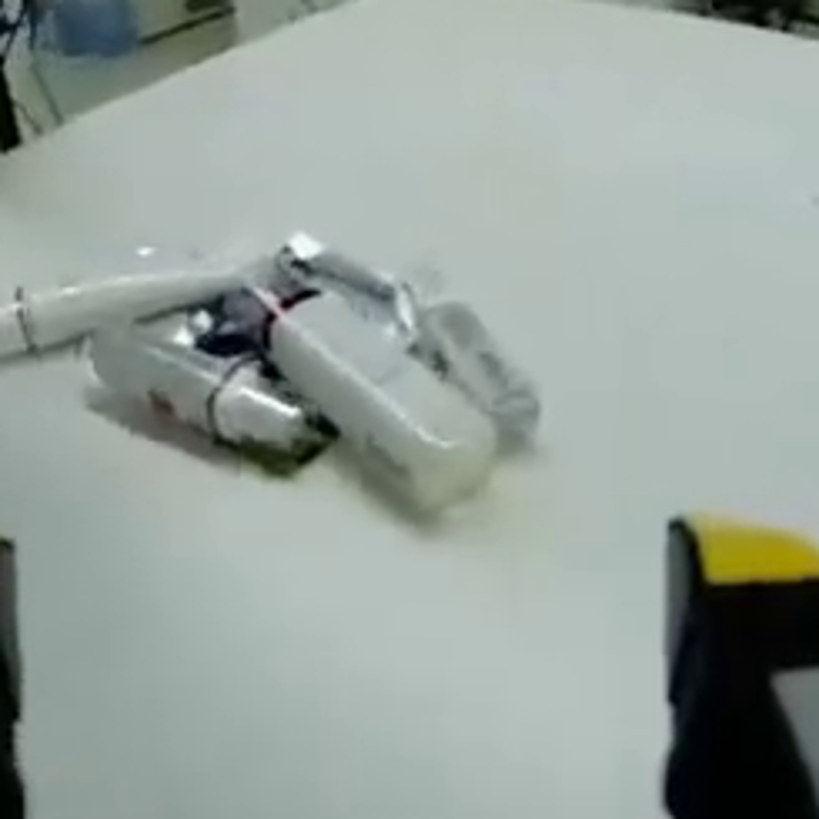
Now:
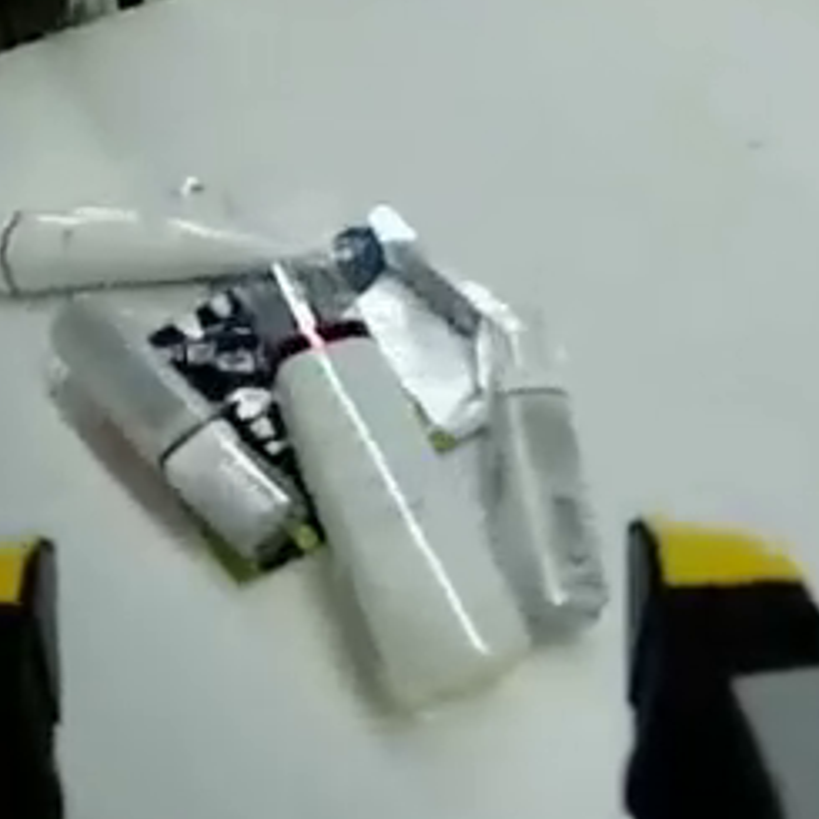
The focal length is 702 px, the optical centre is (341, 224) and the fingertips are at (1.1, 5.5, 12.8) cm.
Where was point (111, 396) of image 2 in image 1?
[154, 380]
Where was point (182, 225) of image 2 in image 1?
[156, 274]
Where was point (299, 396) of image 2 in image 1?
[286, 350]
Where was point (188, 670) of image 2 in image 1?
[267, 538]
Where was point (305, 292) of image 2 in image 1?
[269, 285]
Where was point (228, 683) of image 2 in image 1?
[300, 536]
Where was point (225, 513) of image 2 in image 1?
[266, 424]
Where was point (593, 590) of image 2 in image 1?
[524, 398]
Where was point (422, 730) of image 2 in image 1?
[446, 521]
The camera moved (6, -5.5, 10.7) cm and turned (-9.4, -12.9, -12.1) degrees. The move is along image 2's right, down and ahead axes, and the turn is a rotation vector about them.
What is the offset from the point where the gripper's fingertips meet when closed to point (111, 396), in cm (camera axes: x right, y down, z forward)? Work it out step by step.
Same point in image 1: (154, 380)
Lens distortion: large, but it mostly cancels out here
Without the rotation = (154, 380) rotated by (9.4, 12.9, 12.1) degrees = (302, 235)
Shift in x = 302 - 111 = 191 px
Pixels from centre = 302 - 341 = -39 px
Depth = (focal length * move right - pixels from centre * move ahead) / shift = (702 * 6 - (-39) * 10.7) / 191 = (4212 - (-417.3)) / 191 = 4629.3 / 191 = 24.2 cm
Right of the camera ≈ -8.4 cm
Down from the camera ≈ 6.3 cm
Offset = (right, down, depth) - fingertips = (-8.4, 6.3, 24.2) - (1.1, 5.5, 12.8) = (-9.5, 0.8, 11.4) cm
Between the fingers? no
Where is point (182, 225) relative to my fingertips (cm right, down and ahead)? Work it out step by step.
Same point in image 1: (156, 274)
Lens distortion: small
Without the rotation = (156, 274) rotated by (9.4, 12.9, 12.1) degrees = (323, 137)
Shift in x = 323 - 182 = 141 px
Pixels from centre = 323 - 341 = -18 px
Depth = (focal length * move right - pixels from centre * move ahead) / shift = (702 * 6 - (-18) * 10.7) / 141 = (4212 - (-192.6)) / 141 = 4404.6 / 141 = 31.2 cm
Right of the camera = (x - centre x) * depth / focal length = (182 - 341) * 31.2 / 702 = -7.1 cm
Down from the camera = (y - centre y) * depth / focal length = (225 - 224) * 31.2 / 702 = 0.0 cm
Offset = (right, down, depth) - fingertips = (-7.1, 0.0, 31.2) - (1.1, 5.5, 12.8) = (-8.2, -5.5, 18.4) cm
Between the fingers? no
